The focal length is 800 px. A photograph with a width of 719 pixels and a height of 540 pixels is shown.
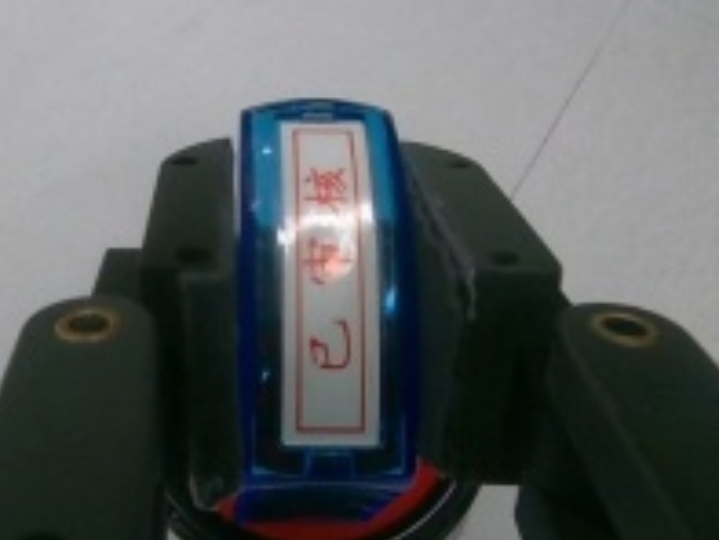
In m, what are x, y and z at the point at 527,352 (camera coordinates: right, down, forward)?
(0.017, 0.009, 0.087)

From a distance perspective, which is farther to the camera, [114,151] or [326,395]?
[114,151]

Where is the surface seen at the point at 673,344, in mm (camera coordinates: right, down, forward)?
(30, 7, 81)

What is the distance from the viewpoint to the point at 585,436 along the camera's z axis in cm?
7.5

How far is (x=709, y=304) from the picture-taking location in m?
0.182

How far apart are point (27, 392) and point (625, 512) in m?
0.051

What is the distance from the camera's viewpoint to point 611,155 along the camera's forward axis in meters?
0.195

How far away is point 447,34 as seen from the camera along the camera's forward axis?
0.663ft

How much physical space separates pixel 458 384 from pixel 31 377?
0.144ft

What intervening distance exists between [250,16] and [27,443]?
0.504ft

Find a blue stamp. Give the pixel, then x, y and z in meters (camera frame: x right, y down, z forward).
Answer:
(326, 315), at (-0.004, 0.005, 0.084)

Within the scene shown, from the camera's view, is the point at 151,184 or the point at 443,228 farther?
the point at 151,184

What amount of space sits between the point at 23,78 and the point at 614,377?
15.1 cm

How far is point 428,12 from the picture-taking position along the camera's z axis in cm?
20.4

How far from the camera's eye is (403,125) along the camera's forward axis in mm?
188

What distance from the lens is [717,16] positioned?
0.726 ft

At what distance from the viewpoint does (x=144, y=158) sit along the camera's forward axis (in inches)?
6.74

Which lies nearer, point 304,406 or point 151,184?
point 304,406
